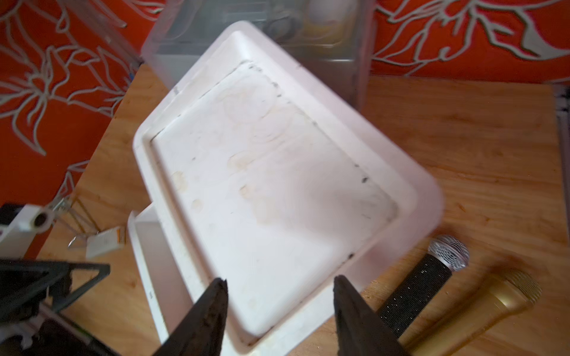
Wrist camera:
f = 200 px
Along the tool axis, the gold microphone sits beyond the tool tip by 12.1 cm.
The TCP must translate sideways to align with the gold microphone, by 32.1 cm to the right.
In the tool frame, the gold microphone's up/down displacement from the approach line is 17.5 cm down.
